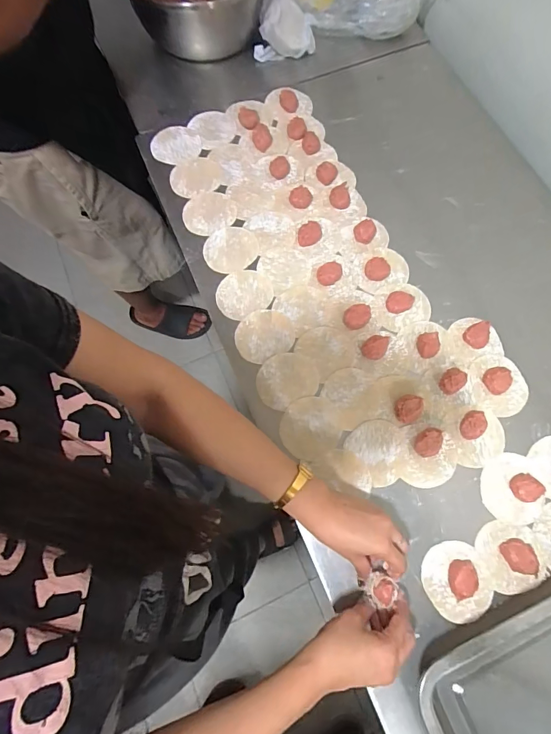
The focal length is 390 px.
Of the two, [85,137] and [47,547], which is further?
[85,137]

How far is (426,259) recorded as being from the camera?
23.53 inches

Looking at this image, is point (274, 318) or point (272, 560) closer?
point (274, 318)

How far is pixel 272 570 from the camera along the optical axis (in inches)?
48.23

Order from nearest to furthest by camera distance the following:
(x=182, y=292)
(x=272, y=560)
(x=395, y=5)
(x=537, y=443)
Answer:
(x=537, y=443) < (x=395, y=5) < (x=272, y=560) < (x=182, y=292)

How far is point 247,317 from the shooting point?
1.902 ft

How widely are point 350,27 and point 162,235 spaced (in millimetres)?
620

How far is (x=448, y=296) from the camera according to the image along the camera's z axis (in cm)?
57.4

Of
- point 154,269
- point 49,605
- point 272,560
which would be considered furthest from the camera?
point 272,560

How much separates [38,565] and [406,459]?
430 millimetres

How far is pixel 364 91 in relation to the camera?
70.7cm

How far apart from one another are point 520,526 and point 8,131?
105.5cm

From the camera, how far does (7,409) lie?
0.191m

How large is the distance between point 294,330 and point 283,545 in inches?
32.90

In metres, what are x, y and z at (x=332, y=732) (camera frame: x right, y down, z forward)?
(0.153, 0.927, 1.045)

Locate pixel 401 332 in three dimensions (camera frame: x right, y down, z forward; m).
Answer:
(0.187, -0.053, 0.560)

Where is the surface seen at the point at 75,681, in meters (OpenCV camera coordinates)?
(-0.088, 0.141, 0.192)

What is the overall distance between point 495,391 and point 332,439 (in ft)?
0.769

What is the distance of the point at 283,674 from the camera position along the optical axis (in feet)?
1.222

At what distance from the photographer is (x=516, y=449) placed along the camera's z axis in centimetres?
50.8

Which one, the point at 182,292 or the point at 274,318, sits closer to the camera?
the point at 274,318

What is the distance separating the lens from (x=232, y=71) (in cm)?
74.6

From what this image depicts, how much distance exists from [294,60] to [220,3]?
15.3cm
